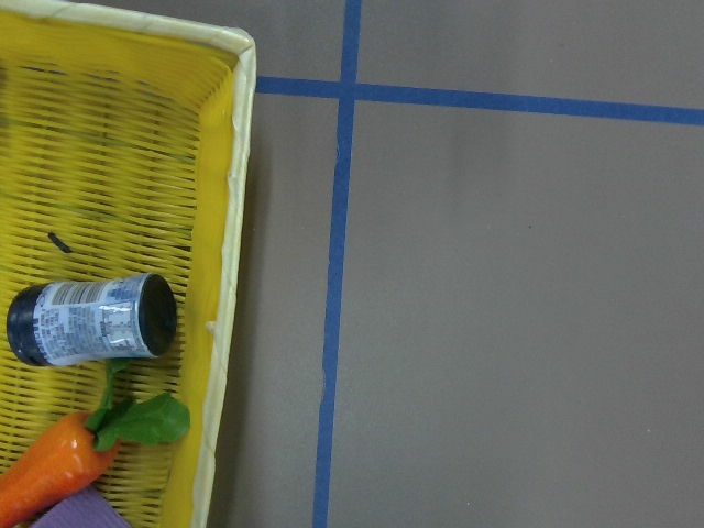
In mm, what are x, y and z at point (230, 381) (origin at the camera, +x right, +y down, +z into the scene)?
(-80, 79, 335)

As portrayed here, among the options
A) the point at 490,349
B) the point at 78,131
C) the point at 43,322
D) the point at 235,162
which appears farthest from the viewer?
the point at 490,349

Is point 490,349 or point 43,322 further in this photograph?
point 490,349

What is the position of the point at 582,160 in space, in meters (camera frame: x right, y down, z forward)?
(0.150, -0.066, 0.329)

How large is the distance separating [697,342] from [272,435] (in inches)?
11.68

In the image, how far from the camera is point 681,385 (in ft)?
1.145

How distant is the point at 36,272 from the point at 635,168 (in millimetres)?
388

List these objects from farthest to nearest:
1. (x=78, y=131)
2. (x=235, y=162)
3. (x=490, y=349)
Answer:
(x=490, y=349)
(x=78, y=131)
(x=235, y=162)

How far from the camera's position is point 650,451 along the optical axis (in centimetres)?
35.3

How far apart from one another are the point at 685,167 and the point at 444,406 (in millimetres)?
224

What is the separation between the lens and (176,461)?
30.9cm

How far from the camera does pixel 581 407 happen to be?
0.348 m

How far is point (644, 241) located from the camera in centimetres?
33.8

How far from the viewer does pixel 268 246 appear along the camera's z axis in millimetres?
326

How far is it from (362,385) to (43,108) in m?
0.263

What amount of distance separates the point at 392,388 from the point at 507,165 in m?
0.166

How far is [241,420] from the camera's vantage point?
33.8 centimetres

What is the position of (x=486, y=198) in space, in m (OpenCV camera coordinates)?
(0.087, -0.041, 0.330)

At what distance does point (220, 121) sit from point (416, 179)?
0.417 ft

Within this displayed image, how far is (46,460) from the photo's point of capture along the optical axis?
0.294 m

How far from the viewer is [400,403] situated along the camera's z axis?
34.2 cm

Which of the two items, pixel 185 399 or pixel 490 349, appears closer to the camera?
pixel 185 399

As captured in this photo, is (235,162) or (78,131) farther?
(78,131)
